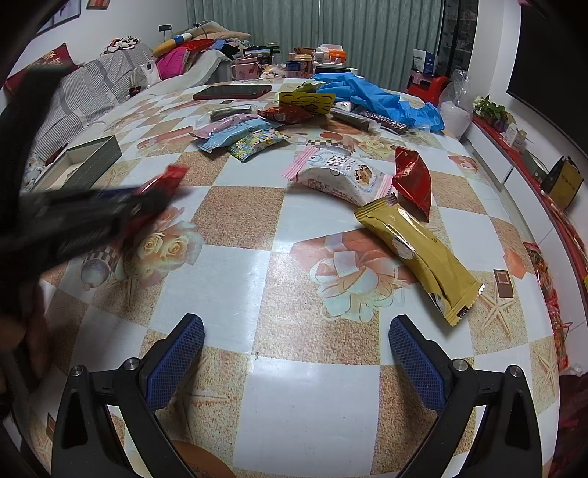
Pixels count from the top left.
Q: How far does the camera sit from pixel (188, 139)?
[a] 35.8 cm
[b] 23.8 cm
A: [b]
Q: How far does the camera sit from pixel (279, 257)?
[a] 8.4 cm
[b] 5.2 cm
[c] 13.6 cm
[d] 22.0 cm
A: [c]
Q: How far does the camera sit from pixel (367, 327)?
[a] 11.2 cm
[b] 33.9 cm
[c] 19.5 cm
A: [a]
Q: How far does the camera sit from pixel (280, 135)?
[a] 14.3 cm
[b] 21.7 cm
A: [b]
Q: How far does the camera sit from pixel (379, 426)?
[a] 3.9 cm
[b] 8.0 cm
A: [b]
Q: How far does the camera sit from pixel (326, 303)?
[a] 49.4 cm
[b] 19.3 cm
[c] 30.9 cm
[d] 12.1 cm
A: [d]
